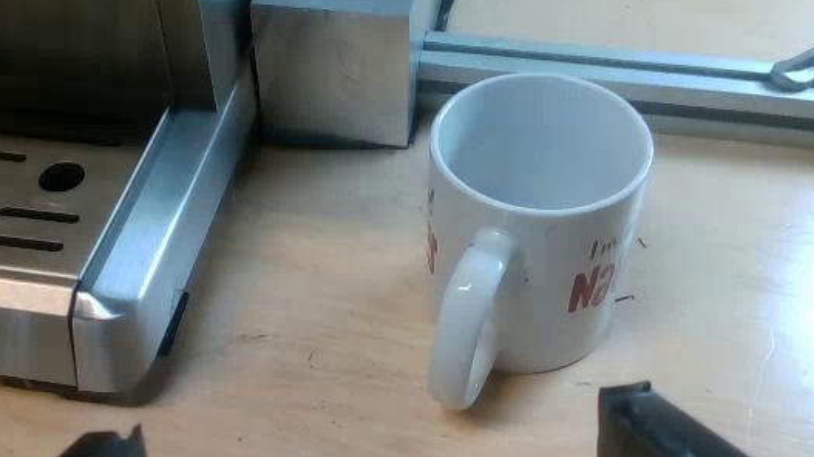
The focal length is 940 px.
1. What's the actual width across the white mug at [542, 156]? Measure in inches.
Something like 3.0 inches.
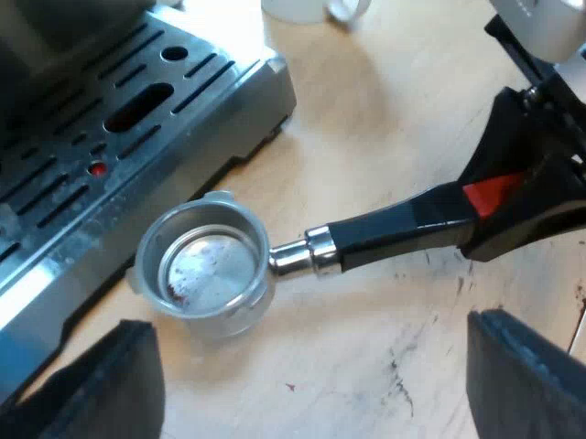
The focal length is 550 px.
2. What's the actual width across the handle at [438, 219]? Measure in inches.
Something like 1.0 inches.
